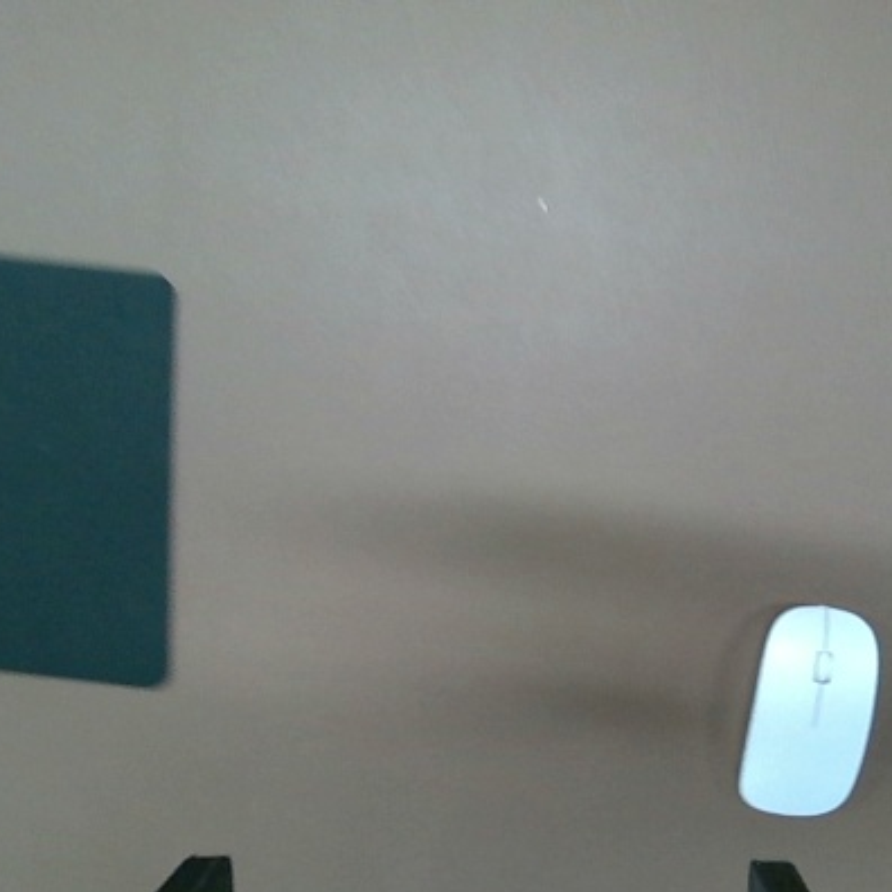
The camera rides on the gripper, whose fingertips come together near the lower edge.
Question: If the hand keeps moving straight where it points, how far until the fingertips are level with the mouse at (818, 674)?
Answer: 26.3 cm

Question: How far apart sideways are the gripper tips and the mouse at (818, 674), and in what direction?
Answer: 14.3 cm right

